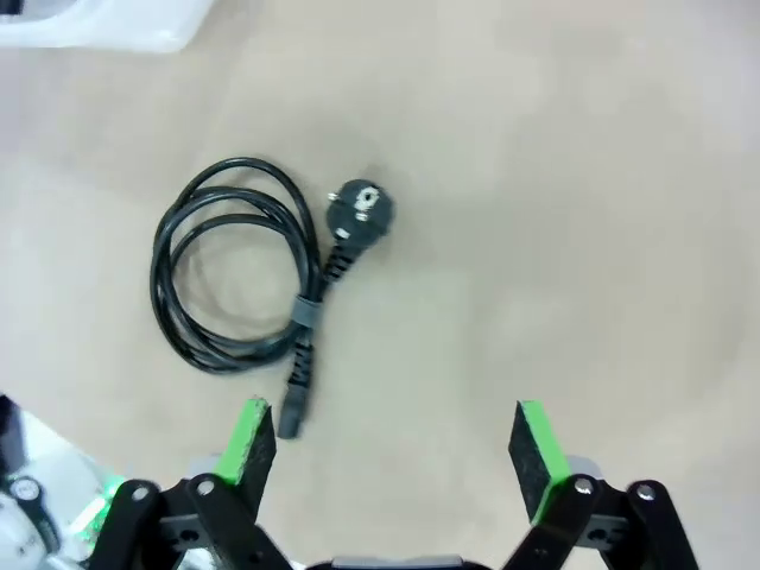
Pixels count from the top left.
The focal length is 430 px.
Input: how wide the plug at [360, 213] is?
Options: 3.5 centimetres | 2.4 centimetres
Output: 3.5 centimetres
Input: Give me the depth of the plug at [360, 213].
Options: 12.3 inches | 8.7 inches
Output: 8.7 inches
